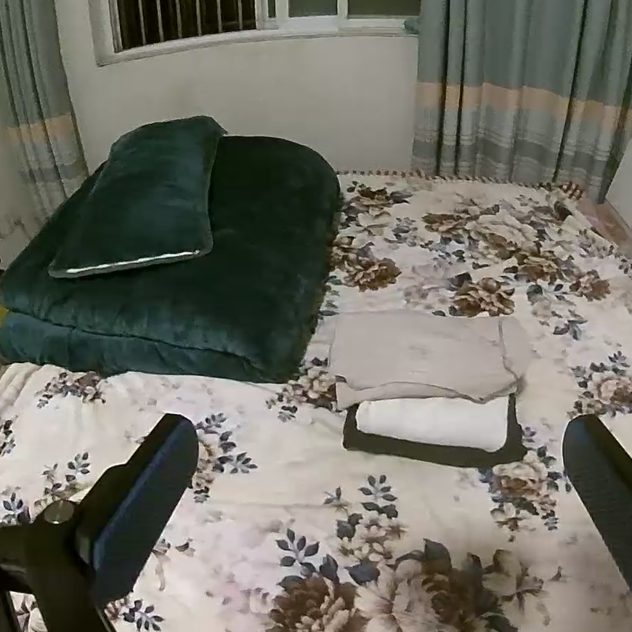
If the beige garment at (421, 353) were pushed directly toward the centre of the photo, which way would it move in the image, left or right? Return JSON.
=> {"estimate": "left"}
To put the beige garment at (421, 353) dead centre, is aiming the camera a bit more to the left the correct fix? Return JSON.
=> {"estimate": "no"}
